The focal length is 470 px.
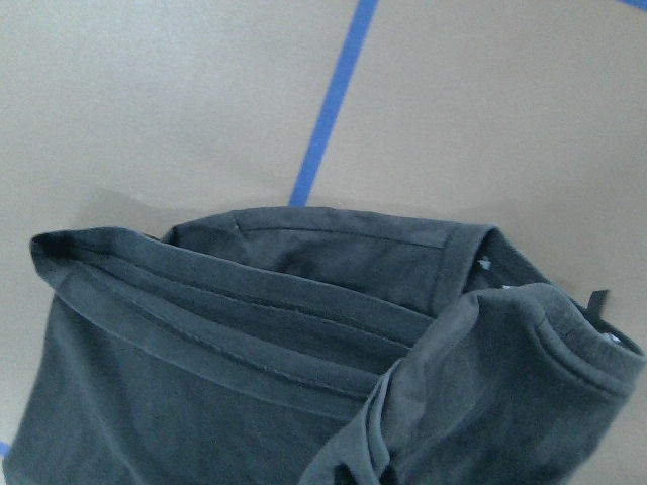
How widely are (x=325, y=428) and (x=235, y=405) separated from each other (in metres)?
0.055

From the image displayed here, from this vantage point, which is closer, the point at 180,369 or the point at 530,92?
the point at 530,92

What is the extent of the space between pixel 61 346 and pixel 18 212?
8.6 centimetres

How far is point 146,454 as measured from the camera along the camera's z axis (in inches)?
11.10

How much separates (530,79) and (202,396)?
256 millimetres

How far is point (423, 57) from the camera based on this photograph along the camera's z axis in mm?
248

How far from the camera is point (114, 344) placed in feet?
0.921

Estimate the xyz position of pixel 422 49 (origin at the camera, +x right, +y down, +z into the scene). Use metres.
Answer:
(0.052, -0.102, 0.248)

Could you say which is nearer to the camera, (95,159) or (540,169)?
(540,169)

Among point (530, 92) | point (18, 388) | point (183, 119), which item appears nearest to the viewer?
point (530, 92)

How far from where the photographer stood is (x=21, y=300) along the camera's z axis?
29.5 cm

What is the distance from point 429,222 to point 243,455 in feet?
0.578

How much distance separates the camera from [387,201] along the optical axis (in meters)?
0.263

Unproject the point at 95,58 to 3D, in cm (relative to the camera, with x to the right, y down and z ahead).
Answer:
(-13.0, -10.4, 26.5)

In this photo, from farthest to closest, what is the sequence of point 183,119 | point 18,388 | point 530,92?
point 18,388, point 183,119, point 530,92

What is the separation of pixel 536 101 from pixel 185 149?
19.4cm

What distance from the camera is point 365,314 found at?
0.876 ft

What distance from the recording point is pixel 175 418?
11.09 inches

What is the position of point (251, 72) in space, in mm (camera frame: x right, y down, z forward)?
(-41, -93, 258)

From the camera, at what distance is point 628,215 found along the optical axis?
252 mm

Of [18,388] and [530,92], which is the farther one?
[18,388]

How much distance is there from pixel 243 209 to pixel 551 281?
179 millimetres

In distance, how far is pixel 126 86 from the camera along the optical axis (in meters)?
0.266
